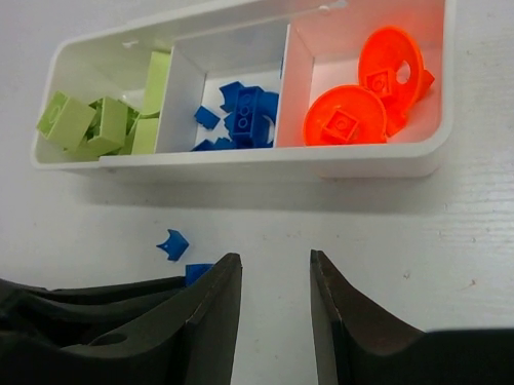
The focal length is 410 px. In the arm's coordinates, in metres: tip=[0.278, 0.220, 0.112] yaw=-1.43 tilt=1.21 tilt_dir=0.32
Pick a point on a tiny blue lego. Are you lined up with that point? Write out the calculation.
Tiny blue lego: pixel (229, 91)
Where the gripper would land if lowered vertically: (351, 283)
Offset right in the picture ≈ -0.073 m
Offset up in the picture ≈ 0.133 m
Picture right, in the arm's axes = (cos(yaw), sin(yaw)) = (cos(-1.43), sin(-1.43)) = (0.140, -0.990)
Picture up, in the arm's axes = (-sin(yaw), cos(yaw)) = (0.990, 0.140)
Move = offset right × picture right + offset up × picture up = -0.073 × (0.140, -0.990) + 0.133 × (0.990, 0.140) = (0.121, 0.091) m
New position = tip + move = (0.278, 0.220) + (0.121, 0.091) = (0.399, 0.311) m
Length of the move = √(0.121² + 0.091²) = 0.151 m
Lined up (within 0.02 m)? 0.151 ≥ 0.02, so no
